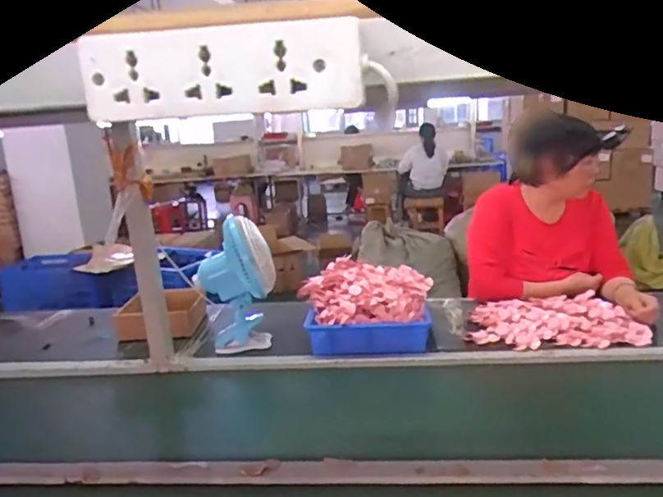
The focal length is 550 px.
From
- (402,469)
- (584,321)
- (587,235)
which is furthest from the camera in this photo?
(587,235)

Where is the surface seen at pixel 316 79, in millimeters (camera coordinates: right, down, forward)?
(-9, -100, 324)

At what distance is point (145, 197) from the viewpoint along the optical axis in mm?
1233

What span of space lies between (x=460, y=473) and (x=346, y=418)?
0.453 m

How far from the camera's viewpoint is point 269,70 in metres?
0.326

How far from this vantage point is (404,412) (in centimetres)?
121.8

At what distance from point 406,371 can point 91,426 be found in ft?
2.379

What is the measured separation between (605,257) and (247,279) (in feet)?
3.356

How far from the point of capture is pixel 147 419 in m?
1.229

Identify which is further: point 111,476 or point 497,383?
point 497,383

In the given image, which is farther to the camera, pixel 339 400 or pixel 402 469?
pixel 339 400

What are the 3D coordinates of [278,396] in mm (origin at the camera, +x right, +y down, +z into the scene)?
(-121, 339, 1256)

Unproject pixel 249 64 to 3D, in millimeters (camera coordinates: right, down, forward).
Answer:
(-49, -109, 325)

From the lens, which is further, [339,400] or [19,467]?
[339,400]

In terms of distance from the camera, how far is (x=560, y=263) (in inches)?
62.64

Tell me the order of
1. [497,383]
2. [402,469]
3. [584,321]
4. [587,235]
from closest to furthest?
[402,469], [497,383], [584,321], [587,235]

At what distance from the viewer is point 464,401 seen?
1.176 m

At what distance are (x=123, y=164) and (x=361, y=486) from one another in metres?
0.867

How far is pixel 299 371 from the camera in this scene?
1263 mm

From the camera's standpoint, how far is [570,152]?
4.715ft

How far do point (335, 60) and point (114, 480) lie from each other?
2.649 feet

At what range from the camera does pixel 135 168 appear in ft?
4.177

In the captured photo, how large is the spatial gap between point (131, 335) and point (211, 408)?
35.2 cm
